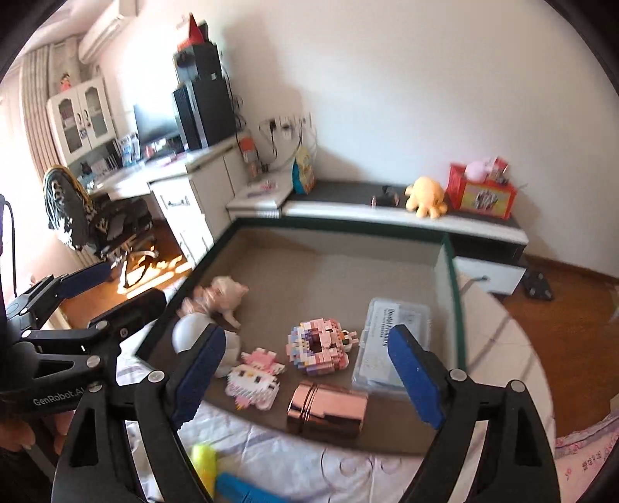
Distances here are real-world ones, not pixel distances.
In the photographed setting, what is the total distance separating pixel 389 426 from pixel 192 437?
0.18m

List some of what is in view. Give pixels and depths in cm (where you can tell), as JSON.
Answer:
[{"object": "pastel brick model", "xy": [318, 346], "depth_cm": 19.9}, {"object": "copper cylinder", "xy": [327, 408], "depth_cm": 14.0}, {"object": "pink-and-white brick cat", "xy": [255, 373], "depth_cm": 18.3}, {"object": "clear plastic case", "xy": [378, 355]}]

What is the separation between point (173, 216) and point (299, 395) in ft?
3.93

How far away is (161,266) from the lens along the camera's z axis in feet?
5.20

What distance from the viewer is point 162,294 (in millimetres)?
121

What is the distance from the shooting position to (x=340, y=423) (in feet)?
0.43

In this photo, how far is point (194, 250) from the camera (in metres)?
1.22

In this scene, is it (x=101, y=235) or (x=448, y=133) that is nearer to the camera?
(x=448, y=133)

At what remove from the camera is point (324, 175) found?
4.234 ft

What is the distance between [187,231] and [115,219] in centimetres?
81.6

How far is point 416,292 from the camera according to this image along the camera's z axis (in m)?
0.26

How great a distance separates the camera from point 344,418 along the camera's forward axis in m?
0.13

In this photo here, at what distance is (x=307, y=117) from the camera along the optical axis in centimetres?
108.1

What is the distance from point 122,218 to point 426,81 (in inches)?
81.04

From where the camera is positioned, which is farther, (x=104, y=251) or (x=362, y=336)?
(x=104, y=251)

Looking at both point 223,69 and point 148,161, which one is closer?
point 223,69

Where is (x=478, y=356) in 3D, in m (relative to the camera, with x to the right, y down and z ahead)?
(0.175, 0.092, 0.181)

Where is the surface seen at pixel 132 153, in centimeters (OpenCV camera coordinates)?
(-148.5, -96.2, 147.8)
